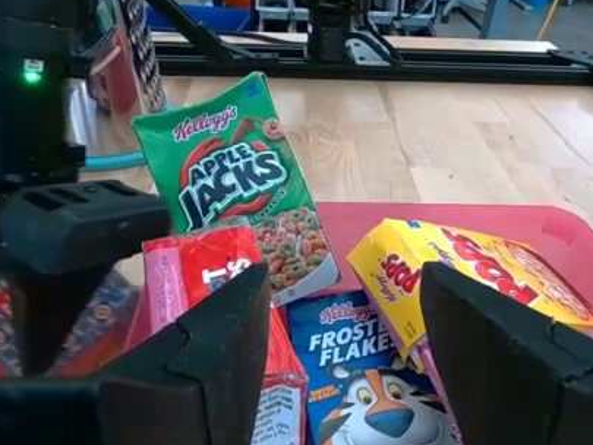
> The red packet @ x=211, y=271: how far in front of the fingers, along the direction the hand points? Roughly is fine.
roughly 5 cm
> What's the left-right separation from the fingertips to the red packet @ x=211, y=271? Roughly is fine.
left by 4 cm
